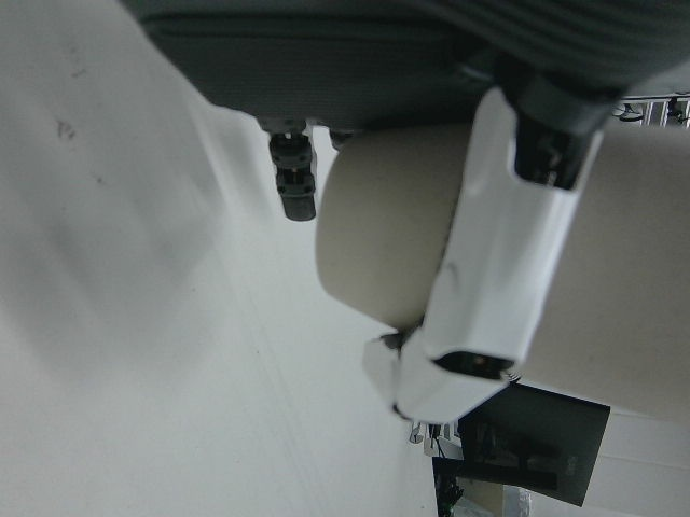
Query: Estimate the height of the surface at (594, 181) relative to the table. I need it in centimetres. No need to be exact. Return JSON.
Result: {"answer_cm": 17}
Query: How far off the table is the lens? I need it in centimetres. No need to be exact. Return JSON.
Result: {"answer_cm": 16}
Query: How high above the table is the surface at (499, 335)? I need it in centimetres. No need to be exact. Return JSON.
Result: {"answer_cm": 16}
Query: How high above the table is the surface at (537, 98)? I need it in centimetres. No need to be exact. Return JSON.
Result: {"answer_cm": 16}
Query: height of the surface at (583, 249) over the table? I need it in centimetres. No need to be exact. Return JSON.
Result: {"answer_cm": 17}
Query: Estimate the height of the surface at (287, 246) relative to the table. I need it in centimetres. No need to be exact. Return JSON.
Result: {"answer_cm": 0}
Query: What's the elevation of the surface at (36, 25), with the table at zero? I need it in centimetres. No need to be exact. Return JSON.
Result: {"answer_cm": 0}
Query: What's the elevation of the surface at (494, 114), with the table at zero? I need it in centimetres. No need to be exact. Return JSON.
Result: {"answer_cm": 16}
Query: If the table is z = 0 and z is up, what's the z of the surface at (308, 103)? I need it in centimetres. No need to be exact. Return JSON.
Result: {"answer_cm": 12}
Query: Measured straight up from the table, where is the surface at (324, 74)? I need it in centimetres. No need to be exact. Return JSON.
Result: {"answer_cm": 13}
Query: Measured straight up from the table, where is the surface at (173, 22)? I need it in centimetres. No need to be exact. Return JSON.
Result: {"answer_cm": 11}
